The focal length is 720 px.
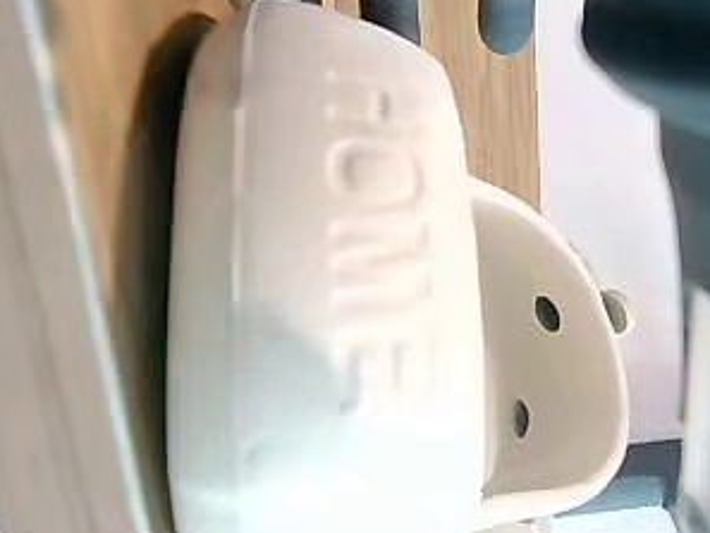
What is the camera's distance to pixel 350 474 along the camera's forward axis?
7.9 cm

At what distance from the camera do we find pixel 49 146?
2.77 inches

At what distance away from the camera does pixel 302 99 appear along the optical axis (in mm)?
86

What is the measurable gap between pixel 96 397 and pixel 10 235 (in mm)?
19

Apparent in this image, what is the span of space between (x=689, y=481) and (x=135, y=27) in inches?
3.34

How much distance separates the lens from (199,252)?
0.268 ft

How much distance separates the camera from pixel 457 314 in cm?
8.6

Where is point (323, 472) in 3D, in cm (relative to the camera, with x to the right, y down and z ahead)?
(-0.3, 2.1, 7.8)

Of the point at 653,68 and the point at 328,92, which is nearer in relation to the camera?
the point at 653,68

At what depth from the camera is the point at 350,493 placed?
0.258 feet

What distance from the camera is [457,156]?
9.9 centimetres

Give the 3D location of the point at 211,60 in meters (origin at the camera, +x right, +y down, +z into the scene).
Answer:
(-0.017, -0.025, 0.088)

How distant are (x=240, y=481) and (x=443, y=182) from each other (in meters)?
0.042

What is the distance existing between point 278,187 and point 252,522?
0.034 m

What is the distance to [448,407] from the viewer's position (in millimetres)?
82

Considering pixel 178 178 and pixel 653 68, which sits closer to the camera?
pixel 653 68

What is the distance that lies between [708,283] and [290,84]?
0.170 feet

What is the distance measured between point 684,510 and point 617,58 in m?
0.058

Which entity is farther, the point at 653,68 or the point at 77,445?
the point at 77,445

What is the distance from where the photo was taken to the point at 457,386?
0.084 metres

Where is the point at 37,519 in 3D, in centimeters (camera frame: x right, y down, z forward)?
(-3.3, 2.6, 8.4)
